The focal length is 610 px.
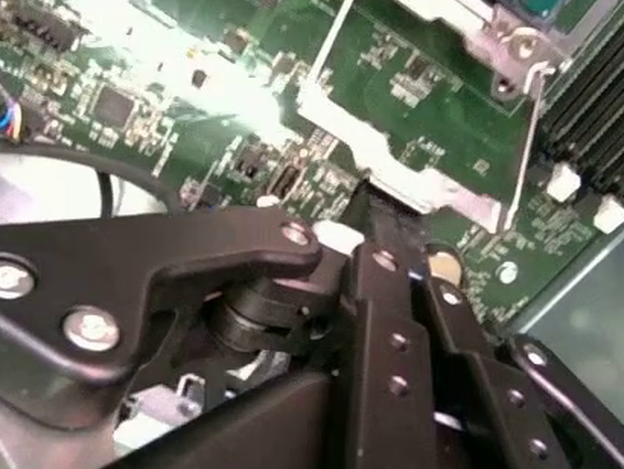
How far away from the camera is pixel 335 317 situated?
0.107m

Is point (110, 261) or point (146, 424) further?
point (146, 424)

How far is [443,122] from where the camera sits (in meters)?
0.195

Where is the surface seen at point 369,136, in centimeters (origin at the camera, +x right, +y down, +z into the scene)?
(1.8, -3.0, 18.9)

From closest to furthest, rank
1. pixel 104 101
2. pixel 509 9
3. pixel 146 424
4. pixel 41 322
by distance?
pixel 41 322, pixel 146 424, pixel 509 9, pixel 104 101

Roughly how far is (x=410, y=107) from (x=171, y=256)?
0.123m

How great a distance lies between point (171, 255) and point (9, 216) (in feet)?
0.570

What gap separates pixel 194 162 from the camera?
0.206 metres

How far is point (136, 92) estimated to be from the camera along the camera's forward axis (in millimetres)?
195

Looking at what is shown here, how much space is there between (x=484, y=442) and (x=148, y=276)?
0.174 ft

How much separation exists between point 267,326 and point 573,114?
0.427 feet

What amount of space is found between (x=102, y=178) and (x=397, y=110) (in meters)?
0.105

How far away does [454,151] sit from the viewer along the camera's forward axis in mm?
199

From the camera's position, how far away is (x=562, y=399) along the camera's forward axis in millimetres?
105

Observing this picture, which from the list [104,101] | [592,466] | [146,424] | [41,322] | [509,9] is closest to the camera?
[41,322]

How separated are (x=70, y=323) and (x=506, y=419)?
60 millimetres

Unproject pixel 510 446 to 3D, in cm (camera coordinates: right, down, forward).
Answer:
(2.7, 2.9, 8.0)

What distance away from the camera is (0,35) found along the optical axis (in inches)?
7.41

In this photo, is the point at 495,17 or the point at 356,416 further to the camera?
the point at 495,17

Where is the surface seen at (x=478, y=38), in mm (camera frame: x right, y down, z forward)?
(48, -57, 176)

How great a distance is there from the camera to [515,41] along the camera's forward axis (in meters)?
0.175

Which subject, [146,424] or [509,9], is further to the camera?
[509,9]

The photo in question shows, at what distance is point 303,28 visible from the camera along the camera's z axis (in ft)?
0.599
